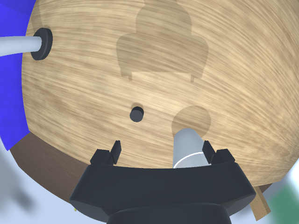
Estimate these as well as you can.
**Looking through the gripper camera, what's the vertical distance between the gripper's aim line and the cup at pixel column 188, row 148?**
41mm down

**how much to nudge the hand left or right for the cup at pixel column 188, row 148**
49mm to the right

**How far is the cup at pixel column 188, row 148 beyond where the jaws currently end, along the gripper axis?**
Around 46mm

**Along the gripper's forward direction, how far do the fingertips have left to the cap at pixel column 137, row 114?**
Around 104mm

